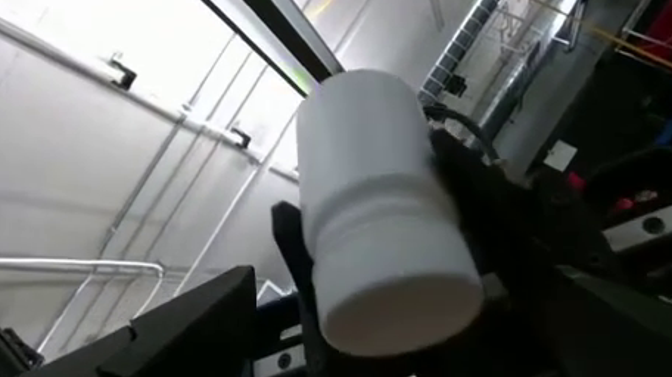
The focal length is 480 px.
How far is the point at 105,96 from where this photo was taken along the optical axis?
2082mm

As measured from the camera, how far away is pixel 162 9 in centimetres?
209.4

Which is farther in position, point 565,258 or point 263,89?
point 263,89

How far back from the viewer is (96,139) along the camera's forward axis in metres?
2.152

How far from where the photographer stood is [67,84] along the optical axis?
193.7 centimetres

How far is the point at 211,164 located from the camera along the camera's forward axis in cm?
276.1

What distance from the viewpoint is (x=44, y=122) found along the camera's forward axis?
1947 mm

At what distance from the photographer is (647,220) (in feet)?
0.521

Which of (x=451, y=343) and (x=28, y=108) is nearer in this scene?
(x=451, y=343)

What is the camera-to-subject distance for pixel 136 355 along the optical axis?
64mm

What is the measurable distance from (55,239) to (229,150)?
99.9cm

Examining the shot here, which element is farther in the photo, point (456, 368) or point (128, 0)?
point (128, 0)

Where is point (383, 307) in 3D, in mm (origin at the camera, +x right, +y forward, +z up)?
(10, 96, -24)

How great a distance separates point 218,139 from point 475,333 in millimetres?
2654

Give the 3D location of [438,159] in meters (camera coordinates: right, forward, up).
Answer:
(0.025, 0.115, 0.007)

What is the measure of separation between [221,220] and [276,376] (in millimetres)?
2845

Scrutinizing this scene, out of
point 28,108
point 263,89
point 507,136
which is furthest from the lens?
point 507,136

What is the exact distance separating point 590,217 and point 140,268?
2787mm

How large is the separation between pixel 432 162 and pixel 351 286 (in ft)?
0.126

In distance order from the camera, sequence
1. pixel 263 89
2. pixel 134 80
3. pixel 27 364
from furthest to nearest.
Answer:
pixel 263 89 → pixel 134 80 → pixel 27 364

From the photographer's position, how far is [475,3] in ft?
13.683

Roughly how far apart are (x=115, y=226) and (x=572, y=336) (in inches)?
103.86

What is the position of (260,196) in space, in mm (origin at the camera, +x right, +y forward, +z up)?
(-499, 3191, -56)
